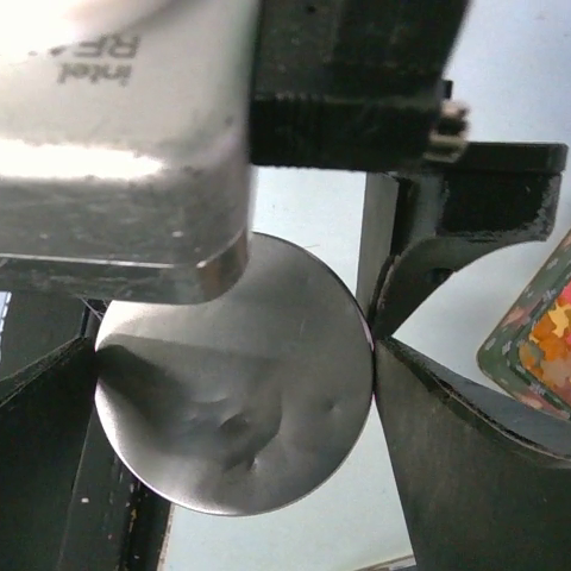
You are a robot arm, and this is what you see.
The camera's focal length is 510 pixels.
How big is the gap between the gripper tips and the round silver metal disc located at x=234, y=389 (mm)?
12 mm.
